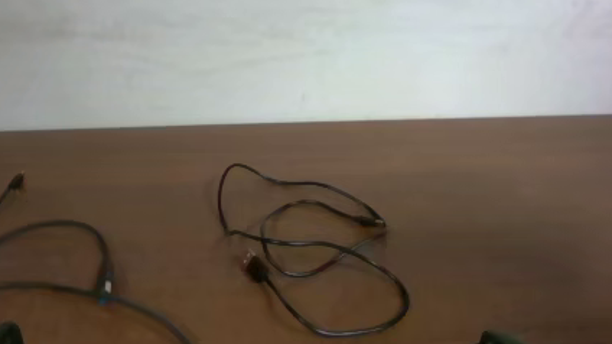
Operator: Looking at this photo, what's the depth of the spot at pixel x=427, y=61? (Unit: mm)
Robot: 641 mm
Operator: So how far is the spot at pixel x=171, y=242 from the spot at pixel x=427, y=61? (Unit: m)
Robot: 0.424 m
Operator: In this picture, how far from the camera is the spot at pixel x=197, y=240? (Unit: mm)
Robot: 397 mm
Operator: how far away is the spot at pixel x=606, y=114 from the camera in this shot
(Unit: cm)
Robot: 73.0 cm
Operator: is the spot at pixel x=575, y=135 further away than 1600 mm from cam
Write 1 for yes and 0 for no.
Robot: 0
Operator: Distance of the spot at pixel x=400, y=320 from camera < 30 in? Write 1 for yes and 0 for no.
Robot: 1
